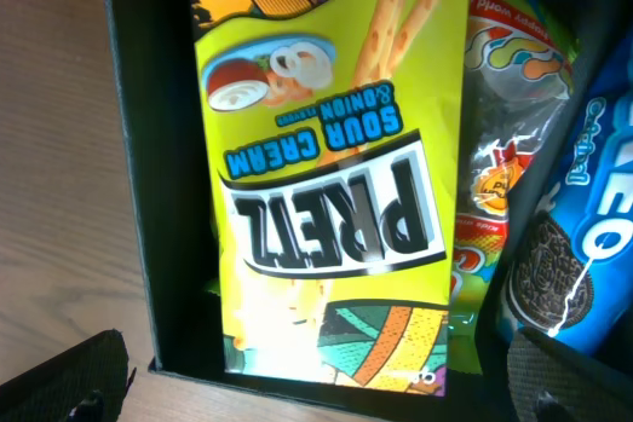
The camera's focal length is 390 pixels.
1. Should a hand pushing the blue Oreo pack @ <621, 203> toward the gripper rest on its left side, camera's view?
No.
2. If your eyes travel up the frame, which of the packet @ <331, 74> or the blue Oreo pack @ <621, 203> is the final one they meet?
The packet.
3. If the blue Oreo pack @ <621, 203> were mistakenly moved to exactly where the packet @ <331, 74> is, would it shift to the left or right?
Left.
